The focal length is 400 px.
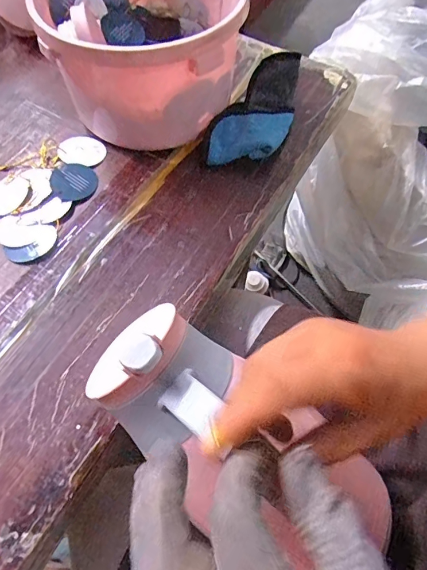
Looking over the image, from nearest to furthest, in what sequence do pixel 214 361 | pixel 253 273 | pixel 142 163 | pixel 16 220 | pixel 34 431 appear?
1. pixel 214 361
2. pixel 34 431
3. pixel 16 220
4. pixel 142 163
5. pixel 253 273

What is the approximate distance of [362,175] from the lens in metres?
0.693

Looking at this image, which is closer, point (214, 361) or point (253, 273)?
point (214, 361)

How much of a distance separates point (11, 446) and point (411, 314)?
0.533 meters

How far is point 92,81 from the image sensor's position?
0.403 metres

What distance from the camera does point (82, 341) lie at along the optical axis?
1.200ft

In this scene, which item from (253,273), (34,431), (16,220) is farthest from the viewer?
(253,273)

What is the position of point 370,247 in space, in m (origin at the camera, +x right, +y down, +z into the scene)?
(0.274, -0.066, 0.702)

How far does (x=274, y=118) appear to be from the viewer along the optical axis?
1.577 feet

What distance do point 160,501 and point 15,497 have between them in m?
0.197

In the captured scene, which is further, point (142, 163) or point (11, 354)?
point (142, 163)

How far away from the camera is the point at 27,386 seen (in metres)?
0.347

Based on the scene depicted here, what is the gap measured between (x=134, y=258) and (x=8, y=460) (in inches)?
8.11

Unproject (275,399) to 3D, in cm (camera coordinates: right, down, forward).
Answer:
(2.8, 5.1, 17.9)

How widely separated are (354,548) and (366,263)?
57.3 centimetres

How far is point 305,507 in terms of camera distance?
0.162 m

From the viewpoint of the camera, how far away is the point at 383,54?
0.573 m

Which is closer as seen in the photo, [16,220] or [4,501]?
[4,501]

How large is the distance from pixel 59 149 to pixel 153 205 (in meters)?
0.137

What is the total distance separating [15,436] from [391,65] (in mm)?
651

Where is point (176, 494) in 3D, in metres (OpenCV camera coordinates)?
(-0.016, 0.092, 0.176)

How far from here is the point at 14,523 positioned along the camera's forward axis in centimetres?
29.7

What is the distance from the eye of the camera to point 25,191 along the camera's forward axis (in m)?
0.436
